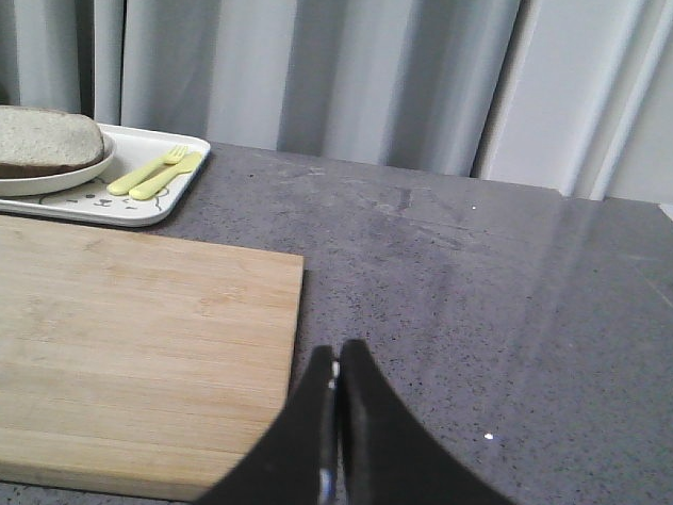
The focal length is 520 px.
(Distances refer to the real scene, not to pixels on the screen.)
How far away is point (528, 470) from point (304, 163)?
1.727 feet

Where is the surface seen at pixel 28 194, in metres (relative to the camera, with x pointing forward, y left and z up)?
(0.510, 0.299, 0.056)

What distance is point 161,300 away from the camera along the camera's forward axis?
0.385 m

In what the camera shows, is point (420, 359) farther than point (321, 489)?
Yes

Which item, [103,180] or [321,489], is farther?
[103,180]

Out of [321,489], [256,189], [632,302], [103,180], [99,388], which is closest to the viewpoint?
[321,489]

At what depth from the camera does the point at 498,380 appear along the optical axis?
388mm

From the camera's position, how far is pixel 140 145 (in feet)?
2.286

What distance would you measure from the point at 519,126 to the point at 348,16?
0.287 metres

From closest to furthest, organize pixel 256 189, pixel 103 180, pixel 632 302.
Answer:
pixel 632 302
pixel 103 180
pixel 256 189

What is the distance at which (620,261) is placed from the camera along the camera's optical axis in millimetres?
607

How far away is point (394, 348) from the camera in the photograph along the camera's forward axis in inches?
15.81

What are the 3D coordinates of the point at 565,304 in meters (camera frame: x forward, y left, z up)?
(0.501, -0.217, -0.049)

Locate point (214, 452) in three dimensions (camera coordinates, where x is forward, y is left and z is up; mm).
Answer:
(279, 64, -104)

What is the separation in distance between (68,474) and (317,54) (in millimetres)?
628

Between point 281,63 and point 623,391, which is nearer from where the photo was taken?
point 623,391

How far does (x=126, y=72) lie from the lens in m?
0.730

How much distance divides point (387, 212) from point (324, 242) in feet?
0.407

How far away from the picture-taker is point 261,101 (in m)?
0.771

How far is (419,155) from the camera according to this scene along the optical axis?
803mm

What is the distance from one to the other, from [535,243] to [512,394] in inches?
11.29

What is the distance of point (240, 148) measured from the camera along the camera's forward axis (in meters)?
0.764

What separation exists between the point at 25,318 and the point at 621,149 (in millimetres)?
756
